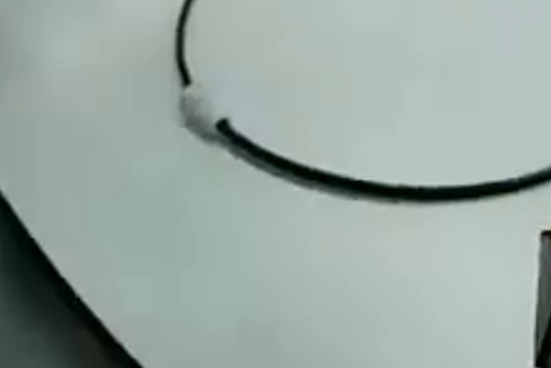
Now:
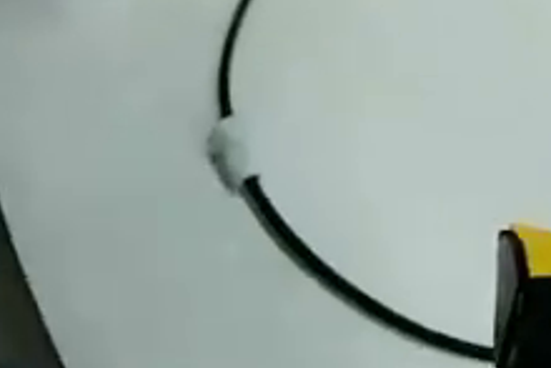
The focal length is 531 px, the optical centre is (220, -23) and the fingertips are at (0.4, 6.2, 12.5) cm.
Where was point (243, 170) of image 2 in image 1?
[213, 117]
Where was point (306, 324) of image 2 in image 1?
[305, 226]
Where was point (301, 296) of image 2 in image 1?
[292, 200]
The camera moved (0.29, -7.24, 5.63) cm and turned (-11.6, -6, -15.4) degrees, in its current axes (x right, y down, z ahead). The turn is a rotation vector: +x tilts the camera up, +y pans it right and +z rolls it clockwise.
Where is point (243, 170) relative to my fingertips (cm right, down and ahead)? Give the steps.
Match in image 1: (213, 117)
Lens distortion: small
With the camera's turn undone = (213, 117) rotated by (11.6, 6, 15.4) degrees = (246, 8)
Shift in y = 8 − 170 = -162 px
Pixels from centre = 8 − (-23) = 31 px
Depth = (focal length × move down − pixels from centre × move ahead) / shift = (531 × (-7.24) − 31 × 5.63) / (-162) = (-3844.44 − 174.53) / (-162) = -4018.97 / (-162) = 24.8 cm
Right of the camera ≈ 1.1 cm
Down from the camera ≈ 9.4 cm
Offset = (right, down, depth) − fingertips = (1.1, 9.4, 24.8) − (0.4, 6.2, 12.5) = (0.7, 3.2, 12.3) cm
Between the fingers? no
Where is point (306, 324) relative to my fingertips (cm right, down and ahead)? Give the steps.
Match in image 1: (305, 226)
Lens distortion: too large to triangulate
Depth by eye ≈ 19.2 cm
Right of the camera ≈ 3.7 cm
Down from the camera ≈ 15.0 cm
Offset = (right, down, depth) − fingertips = (3.7, 15.0, 19.2) − (0.4, 6.2, 12.5) = (3.3, 8.8, 6.7) cm
Between the fingers? no
